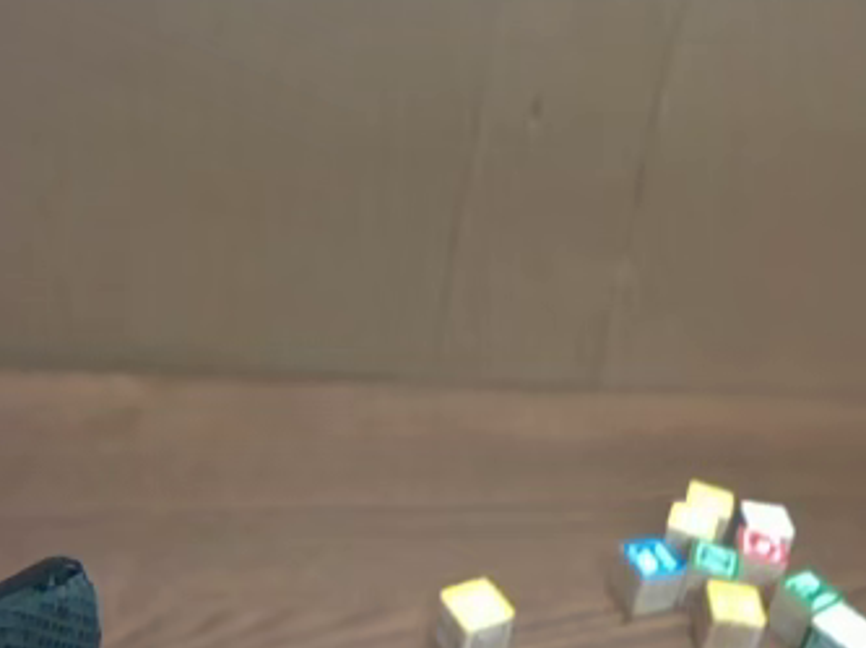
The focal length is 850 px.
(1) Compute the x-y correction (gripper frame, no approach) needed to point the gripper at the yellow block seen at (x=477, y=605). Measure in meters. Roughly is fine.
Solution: left by 0.02 meters / down by 0.26 meters
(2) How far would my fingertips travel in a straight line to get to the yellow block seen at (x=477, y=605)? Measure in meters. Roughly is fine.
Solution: 0.37 meters
